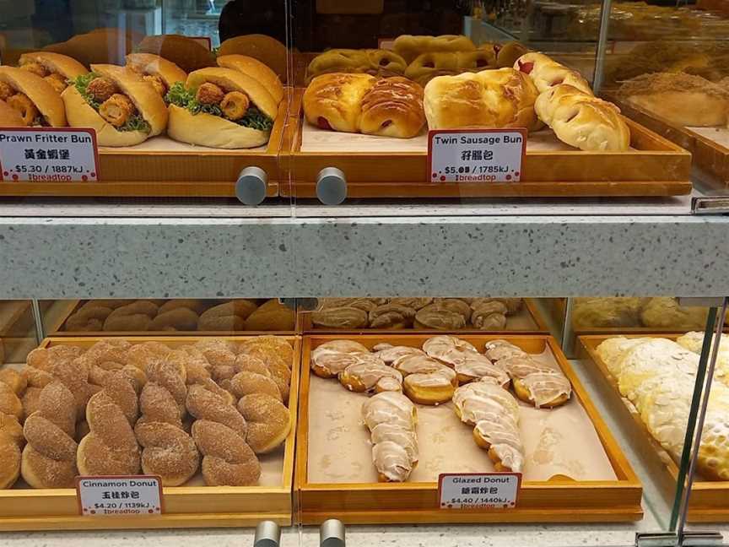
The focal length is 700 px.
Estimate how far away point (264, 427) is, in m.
1.285
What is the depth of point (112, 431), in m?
1.216
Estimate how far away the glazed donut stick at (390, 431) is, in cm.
129.4
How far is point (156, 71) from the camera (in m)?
0.983
